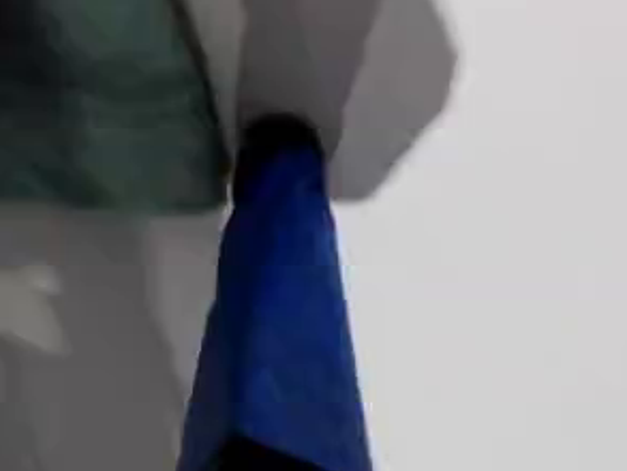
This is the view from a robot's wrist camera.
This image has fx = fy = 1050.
What's the distance to the surface at (116, 457) from the camera position?
Answer:
281 mm
Which object lies further away from the lens, the surface at (491, 236) or the surface at (503, 465)?
Answer:
The surface at (503, 465)
How far is the surface at (551, 80) from where the picture was taken?
Answer:
183 mm
is the surface at (411, 339) further away than 170 mm from cam
Answer yes or no.
Answer:
Yes
